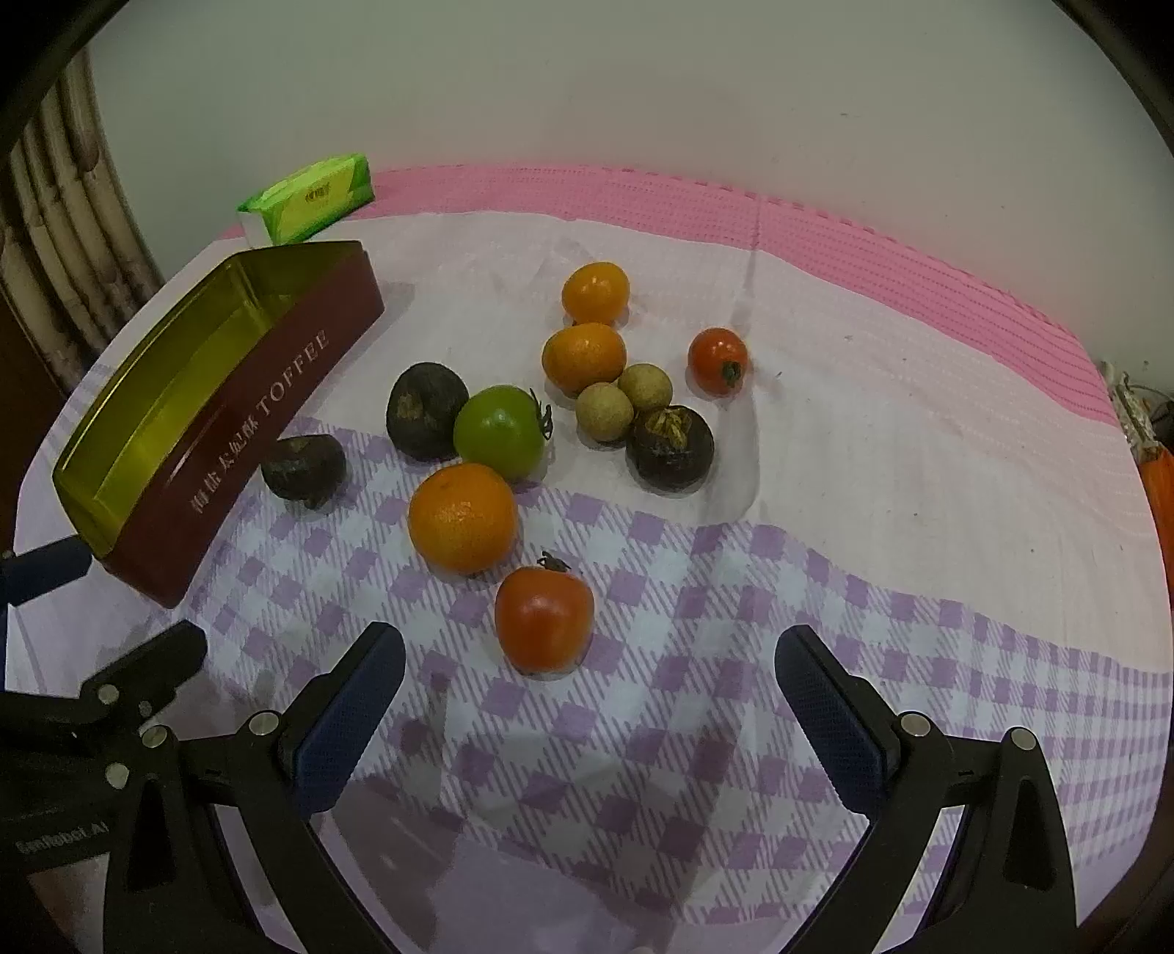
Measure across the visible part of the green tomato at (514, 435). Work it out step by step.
Actual size ≈ 3.7 cm
Endpoints: (462, 409), (544, 451)
Size in pixels = √((544 − 462)² + (451 − 409)²) = 92 px
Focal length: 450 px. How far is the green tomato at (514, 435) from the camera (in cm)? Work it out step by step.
Distance = focal length × actual size / size in pixels = 450 × 3.7 / 92 = 18.1 cm
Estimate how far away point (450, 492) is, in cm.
14.9
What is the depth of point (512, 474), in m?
0.17
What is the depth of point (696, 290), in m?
0.26
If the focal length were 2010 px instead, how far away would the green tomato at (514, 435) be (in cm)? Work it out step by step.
Distance = focal length × actual size / size in pixels = 2010 × 3.7 / 92 = 80.8 cm
